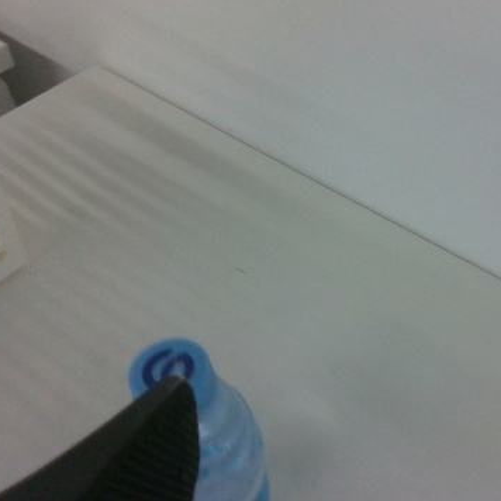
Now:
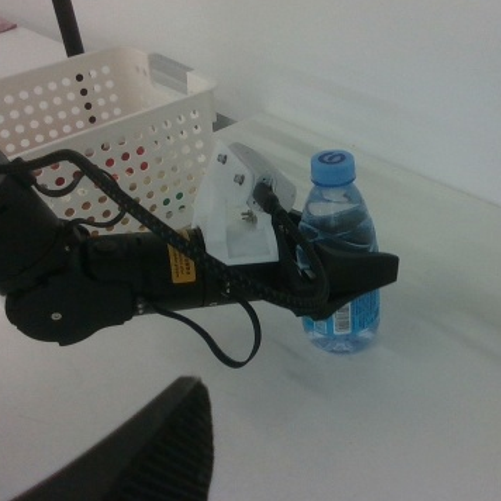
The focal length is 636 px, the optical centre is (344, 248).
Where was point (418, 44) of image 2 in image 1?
[310, 13]
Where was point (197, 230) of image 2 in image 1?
moved
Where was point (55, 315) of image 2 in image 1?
moved
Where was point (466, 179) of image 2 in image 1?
[380, 195]
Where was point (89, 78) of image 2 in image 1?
out of view
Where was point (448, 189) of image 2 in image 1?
[356, 204]
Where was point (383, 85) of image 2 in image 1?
[262, 59]
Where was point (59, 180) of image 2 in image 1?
out of view
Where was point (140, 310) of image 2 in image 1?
moved
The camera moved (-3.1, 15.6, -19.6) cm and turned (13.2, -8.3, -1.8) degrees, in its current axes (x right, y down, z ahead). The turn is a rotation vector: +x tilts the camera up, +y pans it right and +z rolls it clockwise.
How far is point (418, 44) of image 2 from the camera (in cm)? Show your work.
In image 1: (310, 13)
Lens distortion: small
With the camera's turn undone = (310, 13) rotated by (-13.2, 8.3, 1.8) degrees = (407, 169)
Disparity in y = 169 - 44 = 125 px
Pixels from centre = 169 - 248 = -79 px
Depth = (focal length * move down - pixels from centre * move ahead) / disparity = (636 * 15.6 - (-79) * (-19.6)) / 125 = (9921.6 - 1548.4) / 125 = 8373.2 / 125 = 67.0 cm
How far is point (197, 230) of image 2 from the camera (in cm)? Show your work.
In image 1: it moved, so can't triangulate
Estimated depth: about 41.4 cm
